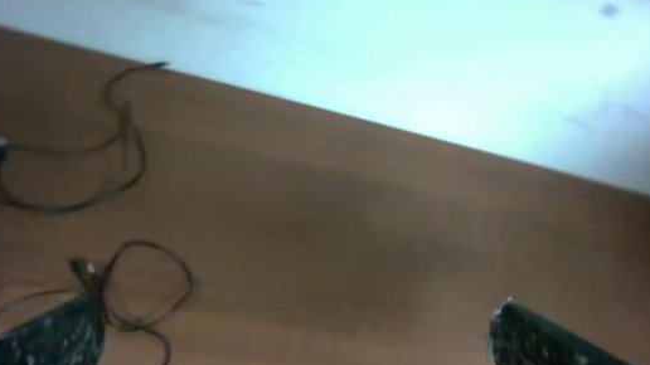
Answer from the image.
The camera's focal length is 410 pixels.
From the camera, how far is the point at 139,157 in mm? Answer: 597 mm
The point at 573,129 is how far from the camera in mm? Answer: 825 mm
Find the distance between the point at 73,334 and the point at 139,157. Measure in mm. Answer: 569 mm
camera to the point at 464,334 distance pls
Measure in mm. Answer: 606 mm
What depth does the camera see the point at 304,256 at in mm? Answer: 592 mm
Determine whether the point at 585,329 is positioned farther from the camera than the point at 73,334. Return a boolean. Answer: true
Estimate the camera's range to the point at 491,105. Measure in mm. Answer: 782 mm
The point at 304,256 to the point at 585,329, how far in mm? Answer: 486 mm
